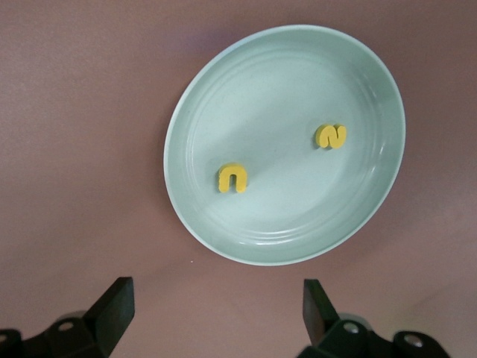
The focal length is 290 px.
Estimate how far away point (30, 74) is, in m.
0.195
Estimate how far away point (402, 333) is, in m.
0.101
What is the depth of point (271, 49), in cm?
20.7
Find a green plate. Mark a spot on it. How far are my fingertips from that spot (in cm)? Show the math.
Where the fingertips would meet: at (221, 285), depth: about 16.4 cm
Green plate: at (252, 111), depth: about 22.8 cm
Forward = object depth - fingertip depth = 22.8 - 16.4 = 6.4 cm
Right of the fingertips: about 2.0 cm
Down from the fingertips: about -11.4 cm
Total distance = sqrt(forward^2 + right^2 + down^2) = sqrt(6.4^2 + 2.0^2 + (-11.4)^2) = 13.2 cm
